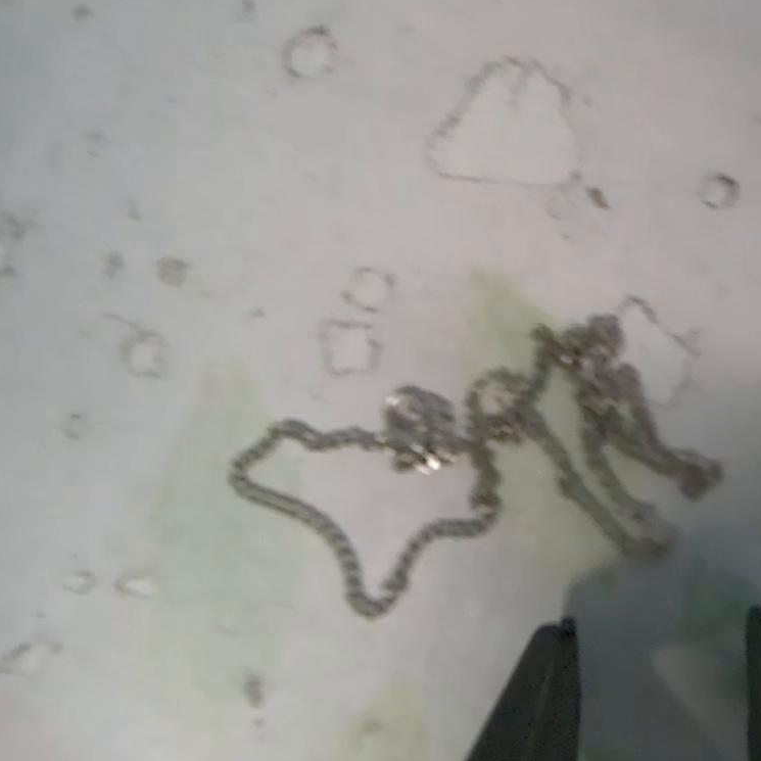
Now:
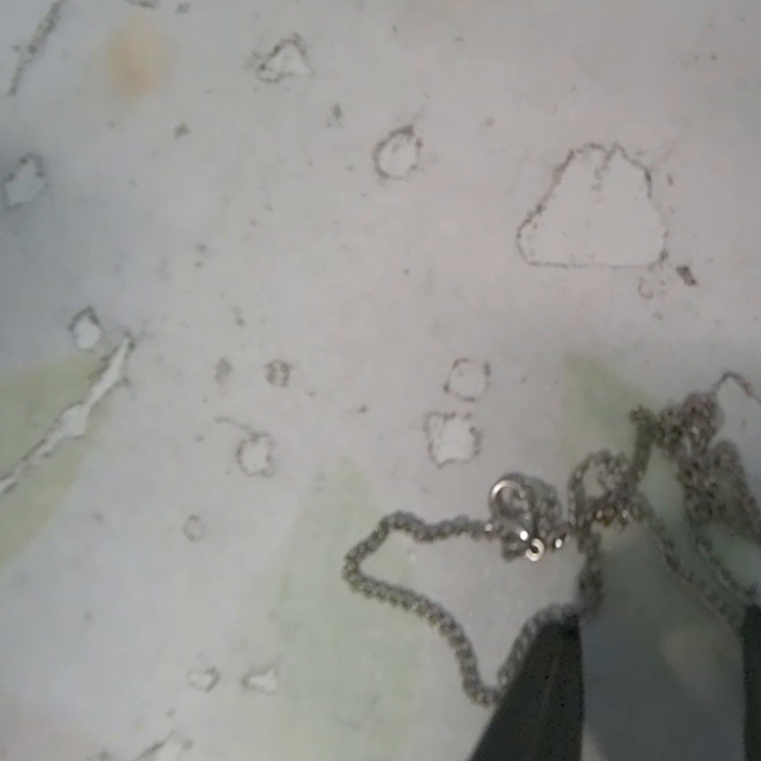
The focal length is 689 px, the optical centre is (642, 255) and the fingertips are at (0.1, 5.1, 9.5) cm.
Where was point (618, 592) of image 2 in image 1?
[509, 509]
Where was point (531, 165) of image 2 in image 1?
[447, 76]
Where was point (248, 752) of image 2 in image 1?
[121, 657]
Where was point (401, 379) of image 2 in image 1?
[301, 285]
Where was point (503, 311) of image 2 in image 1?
[409, 221]
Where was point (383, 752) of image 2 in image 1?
[261, 661]
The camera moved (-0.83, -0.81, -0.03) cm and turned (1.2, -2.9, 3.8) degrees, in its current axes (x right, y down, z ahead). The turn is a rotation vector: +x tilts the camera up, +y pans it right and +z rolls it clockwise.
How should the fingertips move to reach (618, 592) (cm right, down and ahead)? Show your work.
Match in image 1: (509, 509)
Lens distortion: small, but non-square pixels can throw off triangulation
Estimated depth: about 9.9 cm
Right of the camera: about -0.4 cm
Down from the camera: about 4.5 cm
Offset = (right, down, depth) - fingertips = (-0.4, 4.5, 9.9) - (0.1, 5.1, 9.5) = (-0.5, -0.6, 0.4) cm
Is that point where the fingertips would close? maybe
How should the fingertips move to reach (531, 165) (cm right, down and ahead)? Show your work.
Match in image 1: (447, 76)
Lens distortion: small, but non-square pixels can throw off triangulation
Estimated depth: about 10.4 cm
Right of the camera = (x - centre x) * depth / focal length = (531 - 642) * 10.4 / 689 = -1.7 cm
Down from the camera = (y - centre y) * depth / focal length = (165 - 255) * 10.4 / 689 = -1.4 cm
Offset = (right, down, depth) - fingertips = (-1.7, -1.4, 10.4) - (0.1, 5.1, 9.5) = (-1.8, -6.5, 0.9) cm
Is that point where the fingertips would close? no
